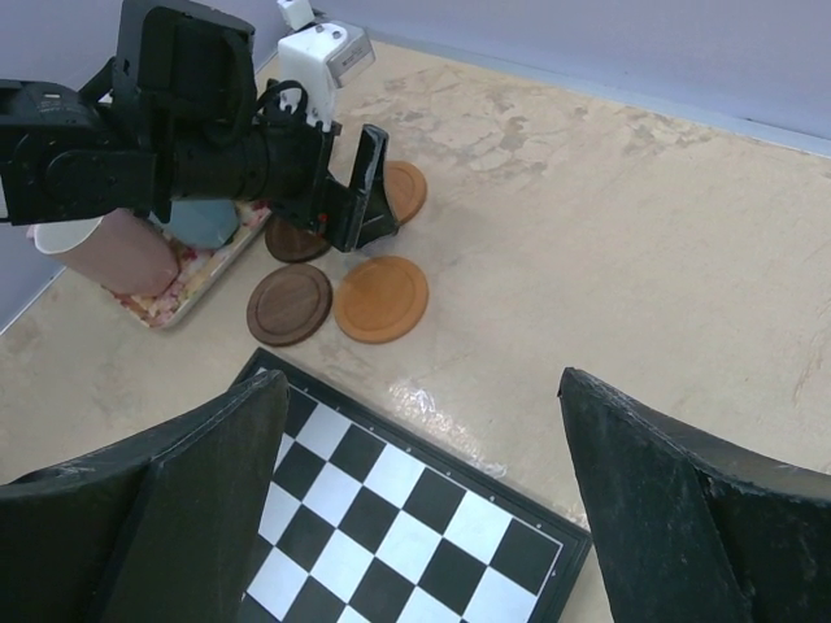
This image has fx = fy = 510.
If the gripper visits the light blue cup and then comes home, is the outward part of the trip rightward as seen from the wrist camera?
no
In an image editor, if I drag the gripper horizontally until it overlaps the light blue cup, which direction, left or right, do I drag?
left
